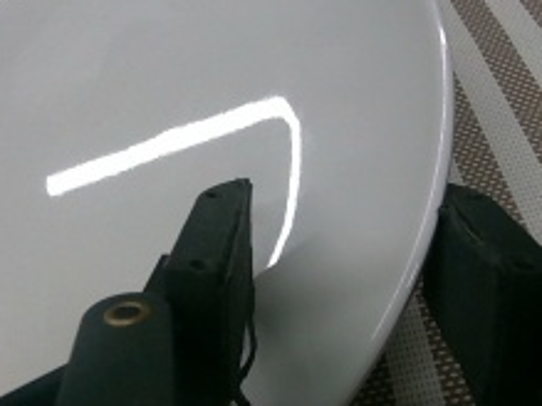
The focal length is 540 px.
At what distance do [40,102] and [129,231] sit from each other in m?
0.07

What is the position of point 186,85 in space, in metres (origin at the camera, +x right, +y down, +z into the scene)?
(-0.023, -0.033, 0.152)

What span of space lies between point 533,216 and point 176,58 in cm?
11.1

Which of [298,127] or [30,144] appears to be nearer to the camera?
[298,127]

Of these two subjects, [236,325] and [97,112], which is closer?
[236,325]

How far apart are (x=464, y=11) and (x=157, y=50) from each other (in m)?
0.12

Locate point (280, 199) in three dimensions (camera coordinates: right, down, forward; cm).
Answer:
(0.2, -0.1, 11.2)

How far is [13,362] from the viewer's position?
0.11 metres

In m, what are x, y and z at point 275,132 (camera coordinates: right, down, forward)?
(0.001, -0.017, 0.126)

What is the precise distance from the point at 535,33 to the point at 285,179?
0.413ft

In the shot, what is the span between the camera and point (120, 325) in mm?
66

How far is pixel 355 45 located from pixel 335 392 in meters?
0.08

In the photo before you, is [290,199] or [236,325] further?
[290,199]

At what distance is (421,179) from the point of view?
0.290 feet

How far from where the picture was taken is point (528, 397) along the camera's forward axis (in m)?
0.07

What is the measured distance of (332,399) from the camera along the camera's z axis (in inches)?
2.97

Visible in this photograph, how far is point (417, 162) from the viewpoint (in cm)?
9.1

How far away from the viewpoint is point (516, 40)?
0.606 ft

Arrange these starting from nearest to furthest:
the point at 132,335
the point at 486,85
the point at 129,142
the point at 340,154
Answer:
the point at 132,335
the point at 340,154
the point at 129,142
the point at 486,85

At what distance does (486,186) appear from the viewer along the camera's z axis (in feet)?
0.51

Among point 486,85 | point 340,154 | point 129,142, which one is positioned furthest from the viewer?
point 486,85

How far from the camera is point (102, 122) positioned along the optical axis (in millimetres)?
159

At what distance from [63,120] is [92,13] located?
0.04 metres
